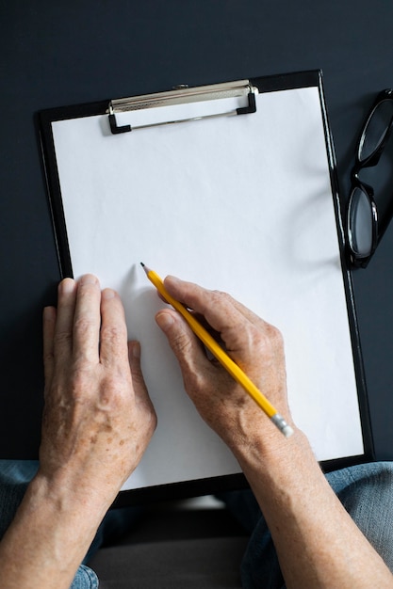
Give your best guess for how wide the black clipboard at pixel (247, 108) is. Answer: ~0.225 m.
The yellow pencil at pixel (221, 355) width? Answer: ~0.007 m.
For this image, determine the depth of the yellow pencil at pixel (221, 355). Answer: ~0.648 m.
What would a ruler say the eyeglass lens at pixel (360, 223) is, lengthwise? Answer: ~0.055 m.
How far into the scene is the black clipboard at pixel (247, 108), counting from the camera? Answer: ~0.696 m.
Looking at this photo, what's the depth of the silver clip bar at pixel (184, 99)? Answer: ~0.695 m.
